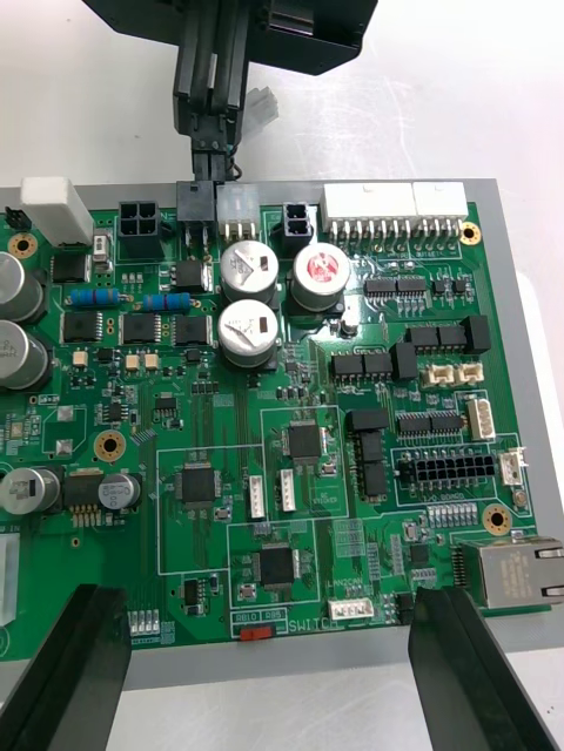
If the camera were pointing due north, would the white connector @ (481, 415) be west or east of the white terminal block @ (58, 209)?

east

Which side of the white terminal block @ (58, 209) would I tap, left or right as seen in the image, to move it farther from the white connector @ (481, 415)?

right

